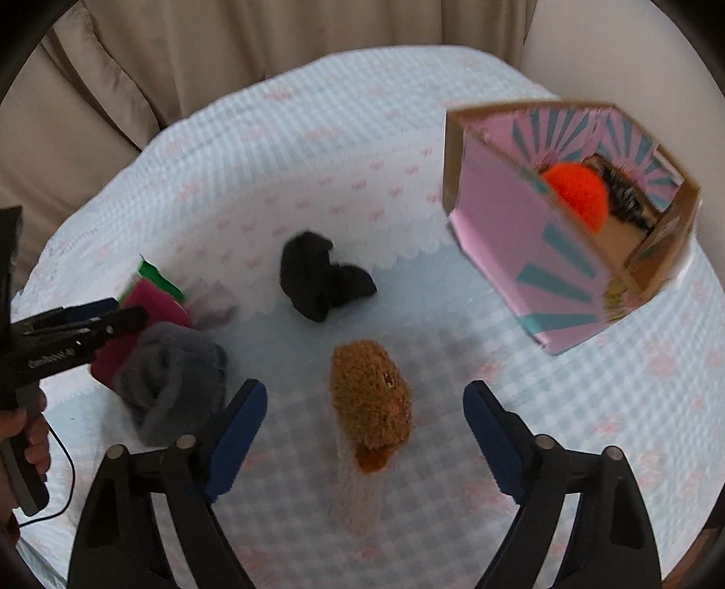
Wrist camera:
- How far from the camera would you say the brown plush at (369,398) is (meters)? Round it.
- About 0.14 meters.
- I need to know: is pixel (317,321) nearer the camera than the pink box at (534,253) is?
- No.
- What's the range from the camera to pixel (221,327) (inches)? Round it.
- About 8 inches.
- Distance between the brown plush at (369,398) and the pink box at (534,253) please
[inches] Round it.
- About 5 inches.
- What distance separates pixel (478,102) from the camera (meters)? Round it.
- About 0.32 meters.
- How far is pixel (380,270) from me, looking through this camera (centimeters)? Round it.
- About 22 centimeters.
